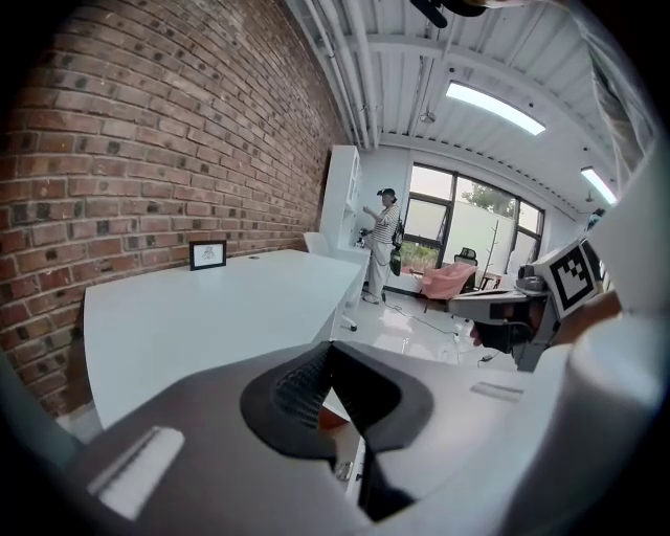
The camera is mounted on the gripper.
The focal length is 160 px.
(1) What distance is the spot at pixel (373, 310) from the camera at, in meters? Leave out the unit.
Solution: 2.10
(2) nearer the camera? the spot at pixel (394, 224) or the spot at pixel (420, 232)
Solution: spot at pixel (394, 224)
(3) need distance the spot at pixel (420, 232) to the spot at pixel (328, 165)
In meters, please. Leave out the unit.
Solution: 2.27
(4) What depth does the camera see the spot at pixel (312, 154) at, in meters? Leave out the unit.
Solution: 1.28
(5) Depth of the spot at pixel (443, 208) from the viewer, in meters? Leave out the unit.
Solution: 2.74
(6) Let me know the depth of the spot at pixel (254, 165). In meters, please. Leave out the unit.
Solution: 0.74
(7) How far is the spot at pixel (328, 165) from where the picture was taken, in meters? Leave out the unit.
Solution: 1.69
